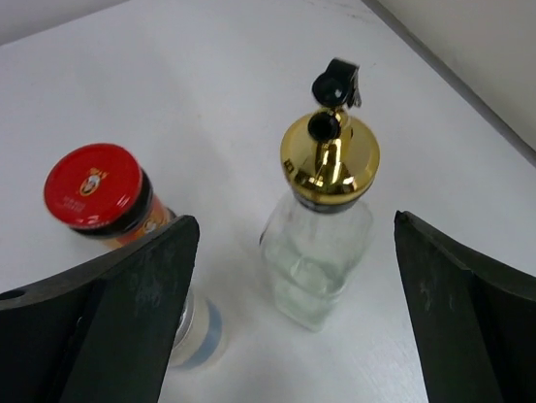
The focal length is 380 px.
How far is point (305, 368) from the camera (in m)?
0.329
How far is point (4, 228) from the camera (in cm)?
38.5
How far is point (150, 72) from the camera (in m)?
0.489
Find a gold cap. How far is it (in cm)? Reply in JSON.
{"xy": [330, 151], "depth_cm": 12.3}
